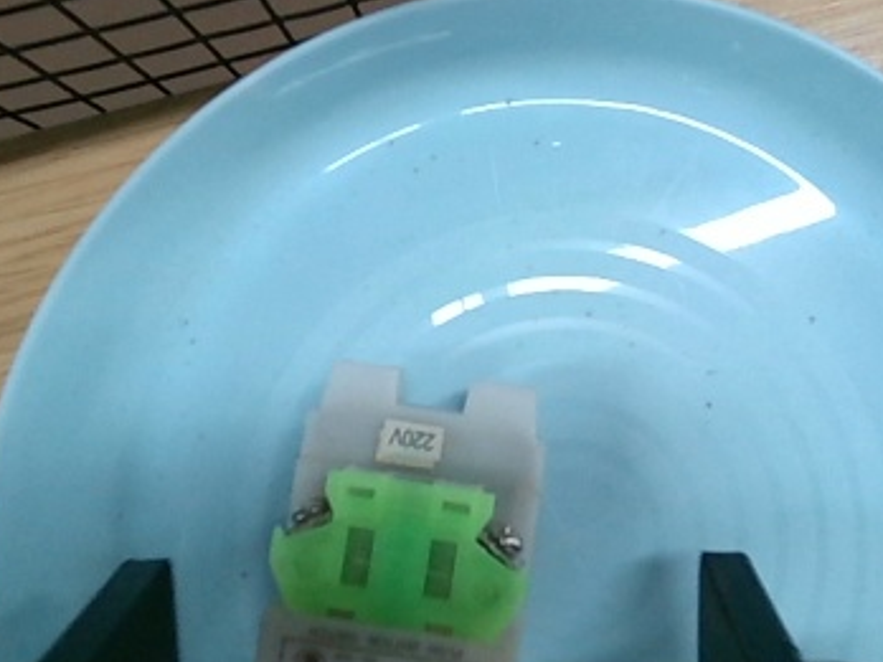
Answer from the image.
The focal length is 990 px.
- The plate @ (825, 356) is the target. How far do I shift sideways and vertically to align?
- Roughly 6.7 centimetres right and 3.6 centimetres up.
- Which direction along each gripper axis, and how far, to get the fingertips on the red button @ (399, 574)?
- To get to the red button @ (399, 574): 0.4 centimetres left, 1.2 centimetres up and 2.2 centimetres back.
- How far forward along the gripper's pointing direction does the plate @ (825, 356) sit relative to the gripper's fingertips?
- Around 1.1 centimetres forward.
